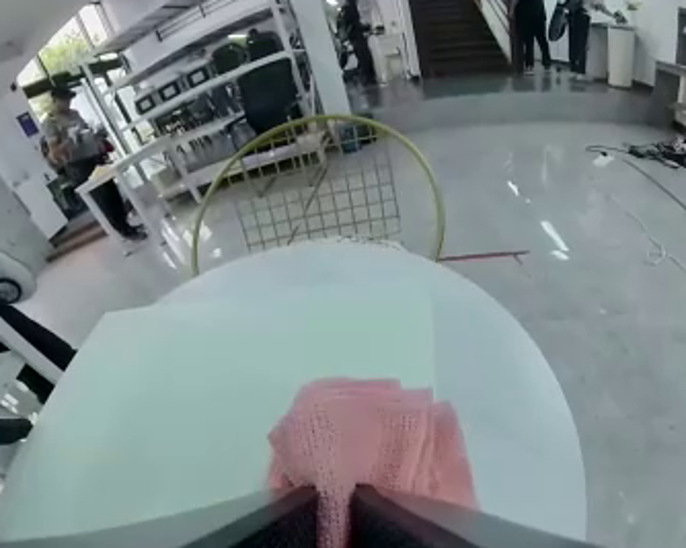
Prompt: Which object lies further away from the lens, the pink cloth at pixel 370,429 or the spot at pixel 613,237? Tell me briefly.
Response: The spot at pixel 613,237, I'd say.

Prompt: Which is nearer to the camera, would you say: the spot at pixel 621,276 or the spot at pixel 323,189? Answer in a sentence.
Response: The spot at pixel 621,276 is the nearer one.

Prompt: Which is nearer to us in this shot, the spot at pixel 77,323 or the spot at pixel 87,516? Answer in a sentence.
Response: That would be the spot at pixel 87,516.

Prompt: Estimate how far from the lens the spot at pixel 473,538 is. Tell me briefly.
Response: Close to 54mm.

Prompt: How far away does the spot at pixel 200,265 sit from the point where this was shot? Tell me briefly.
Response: Close to 1994mm.

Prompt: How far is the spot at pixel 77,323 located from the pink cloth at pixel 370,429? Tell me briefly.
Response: 2772mm

